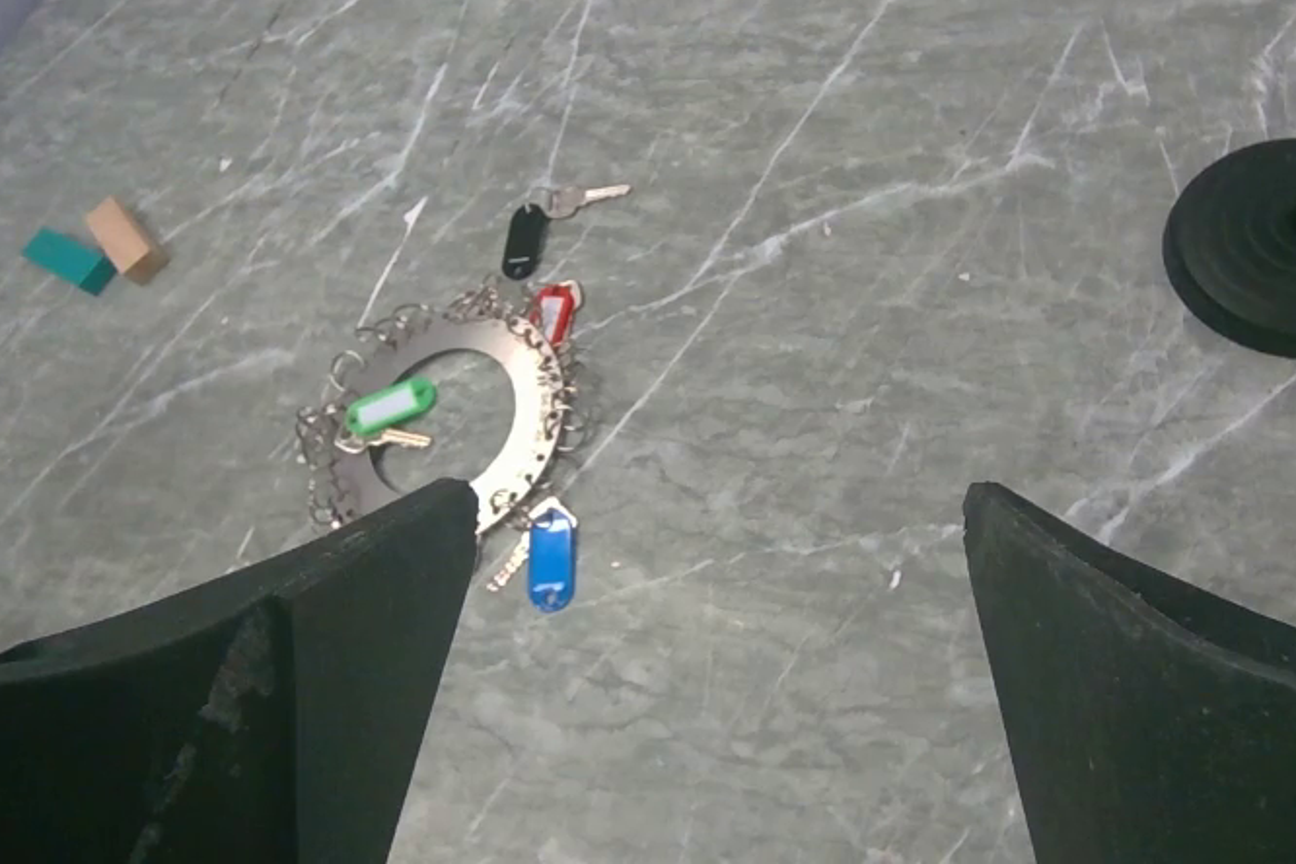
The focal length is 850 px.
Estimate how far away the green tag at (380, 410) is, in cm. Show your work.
True size ≈ 4.9 cm
Endpoints: (349, 424), (435, 387)
Size in pixels = √((435 − 349)² + (424 − 387)²) = 94 px
Distance = focal length × true size / size in pixels = 850 × 4.9 / 94 = 44.3 cm
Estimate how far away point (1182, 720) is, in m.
0.07
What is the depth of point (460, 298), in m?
0.48
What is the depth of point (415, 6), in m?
0.61
